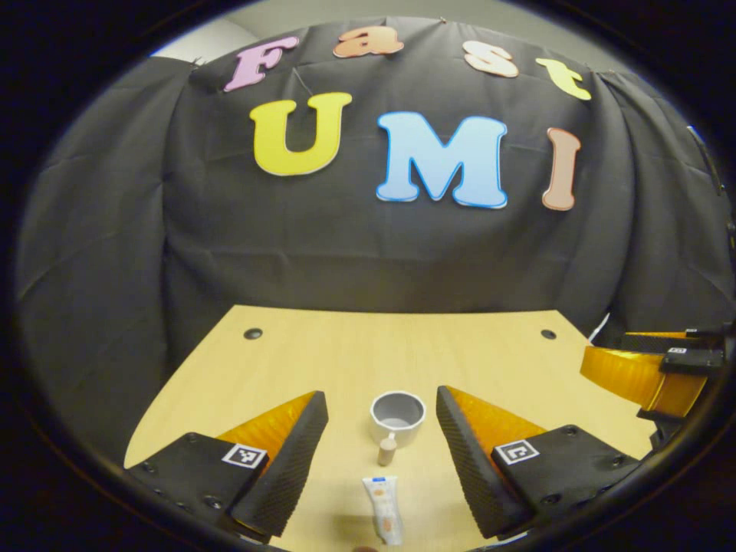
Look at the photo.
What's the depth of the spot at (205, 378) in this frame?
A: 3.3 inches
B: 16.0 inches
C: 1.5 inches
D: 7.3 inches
B
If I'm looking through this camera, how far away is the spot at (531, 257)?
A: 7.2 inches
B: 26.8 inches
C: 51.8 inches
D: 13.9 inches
B
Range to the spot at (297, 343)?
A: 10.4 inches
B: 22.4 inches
B
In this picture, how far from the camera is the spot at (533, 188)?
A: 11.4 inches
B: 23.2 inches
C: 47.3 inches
B
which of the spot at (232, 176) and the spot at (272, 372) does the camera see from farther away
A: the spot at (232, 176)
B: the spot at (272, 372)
A
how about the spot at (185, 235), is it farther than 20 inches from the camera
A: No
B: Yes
B
